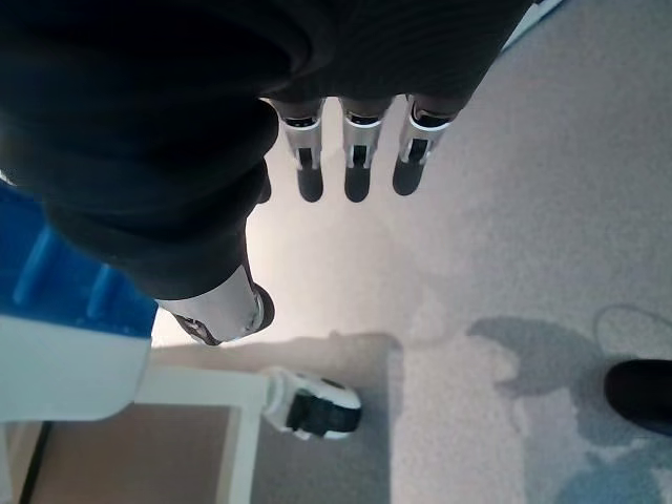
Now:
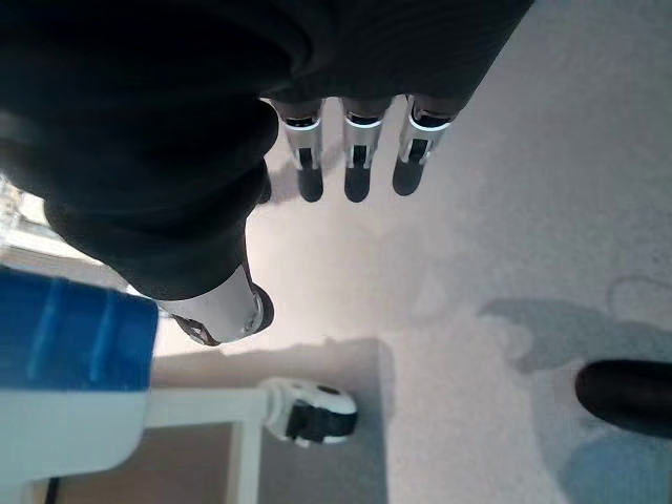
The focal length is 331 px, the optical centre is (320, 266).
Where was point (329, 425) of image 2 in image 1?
[332, 419]
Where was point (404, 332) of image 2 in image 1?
[414, 327]
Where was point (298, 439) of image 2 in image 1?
[299, 431]
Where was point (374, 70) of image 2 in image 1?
on the gripper
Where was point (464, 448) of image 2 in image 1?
[476, 451]
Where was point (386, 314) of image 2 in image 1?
[396, 308]
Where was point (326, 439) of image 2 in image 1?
[327, 433]
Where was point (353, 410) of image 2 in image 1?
[357, 405]
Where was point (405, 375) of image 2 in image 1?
[414, 372]
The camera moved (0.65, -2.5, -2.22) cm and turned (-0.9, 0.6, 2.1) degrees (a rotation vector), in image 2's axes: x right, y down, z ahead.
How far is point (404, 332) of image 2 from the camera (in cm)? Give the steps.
Same point in image 1: (414, 327)
Lens distortion: small
Without the rotation = (414, 327) rotated by (0.9, -0.6, -2.1) degrees = (412, 318)
Parallax in y = 318 - 332 = -14 px
Pixels from centre = 318 - 266 = 52 px
Depth = (focal length × move down - pixels from centre × move ahead) / parallax = (331 × (-2.5) - 52 × (-2.22)) / (-14) = (-827.5 - (-115.44)) / (-14) = -712.06 / (-14) = 50.9 cm
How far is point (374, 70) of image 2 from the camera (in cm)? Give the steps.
Same point in image 1: it moves with the camera, so can't triangulate
Depth by eye ≈ 6.7 cm
